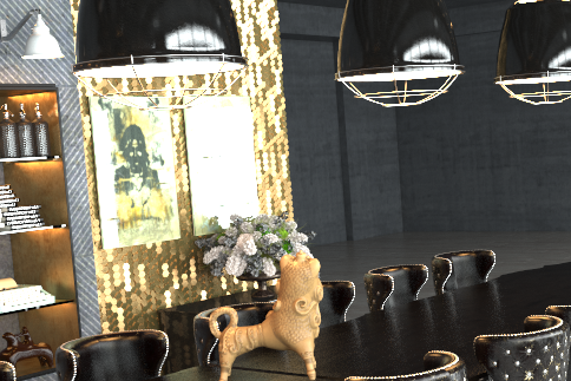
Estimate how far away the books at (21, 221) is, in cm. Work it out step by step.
Opposite edges: (4, 221), (43, 222)
Physical size ≈ 25.3 cm
Apparent size = √((43 − 4)² + (222 − 221)²) = 39 px
Focal length ≈ 1050 px
Depth = focal length × physical size ÷ apparent size = 1050 × 25.3 ÷ 39 = 681.2 cm
